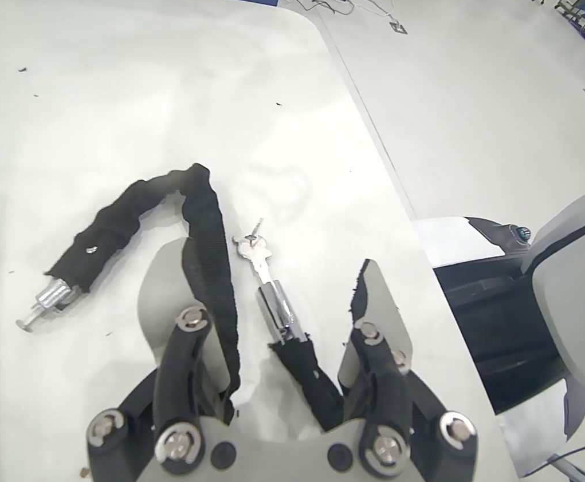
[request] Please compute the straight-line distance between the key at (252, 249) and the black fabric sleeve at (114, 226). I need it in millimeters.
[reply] 99mm
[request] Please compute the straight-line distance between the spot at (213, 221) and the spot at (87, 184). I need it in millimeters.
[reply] 105mm
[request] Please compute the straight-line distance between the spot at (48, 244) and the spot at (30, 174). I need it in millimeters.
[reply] 66mm
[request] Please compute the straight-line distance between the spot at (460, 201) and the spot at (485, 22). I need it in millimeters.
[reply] 2807mm
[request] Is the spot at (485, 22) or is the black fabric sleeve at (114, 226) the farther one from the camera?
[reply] the spot at (485, 22)
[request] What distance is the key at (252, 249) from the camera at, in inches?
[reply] 8.6in
